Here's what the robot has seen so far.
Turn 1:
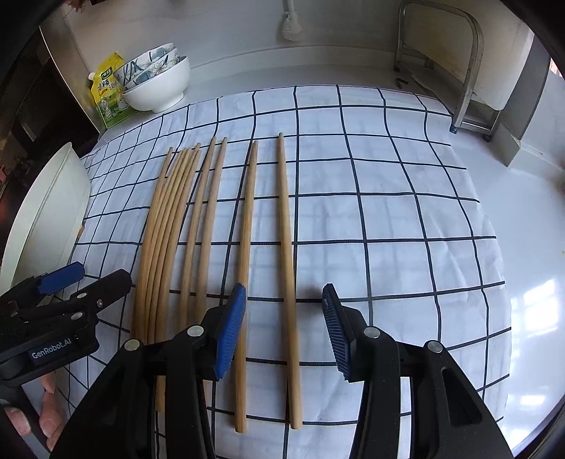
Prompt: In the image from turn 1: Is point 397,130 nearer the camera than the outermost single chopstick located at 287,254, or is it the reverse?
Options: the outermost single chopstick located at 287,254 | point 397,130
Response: the outermost single chopstick located at 287,254

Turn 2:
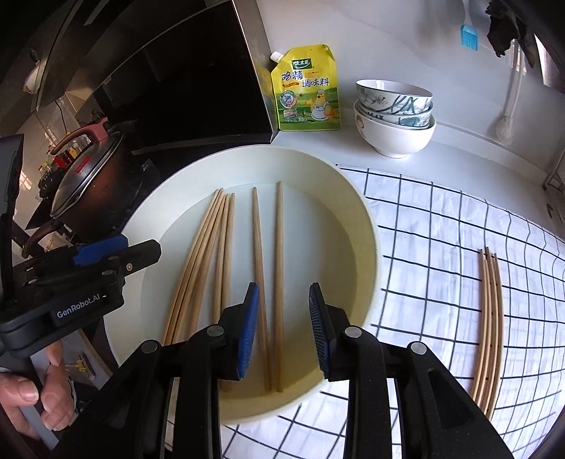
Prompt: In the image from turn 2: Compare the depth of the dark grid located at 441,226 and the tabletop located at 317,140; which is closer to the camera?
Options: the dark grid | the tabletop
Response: the dark grid

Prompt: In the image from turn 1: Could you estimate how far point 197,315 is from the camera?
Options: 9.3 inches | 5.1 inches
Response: 5.1 inches

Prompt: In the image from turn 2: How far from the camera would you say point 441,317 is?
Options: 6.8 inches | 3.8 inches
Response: 6.8 inches

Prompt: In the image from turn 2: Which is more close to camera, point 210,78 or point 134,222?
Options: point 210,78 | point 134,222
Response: point 134,222

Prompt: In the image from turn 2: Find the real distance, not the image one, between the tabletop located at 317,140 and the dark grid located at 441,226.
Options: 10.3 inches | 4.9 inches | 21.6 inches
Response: 10.3 inches

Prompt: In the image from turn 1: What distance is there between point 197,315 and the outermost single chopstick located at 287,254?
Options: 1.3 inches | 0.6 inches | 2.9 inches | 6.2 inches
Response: 2.9 inches

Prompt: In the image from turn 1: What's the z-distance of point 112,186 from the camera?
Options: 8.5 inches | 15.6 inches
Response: 8.5 inches

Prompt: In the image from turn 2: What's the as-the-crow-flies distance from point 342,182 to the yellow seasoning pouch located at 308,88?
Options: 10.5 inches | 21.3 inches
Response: 10.5 inches

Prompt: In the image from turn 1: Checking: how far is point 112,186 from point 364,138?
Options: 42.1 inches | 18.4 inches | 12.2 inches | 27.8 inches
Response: 12.2 inches

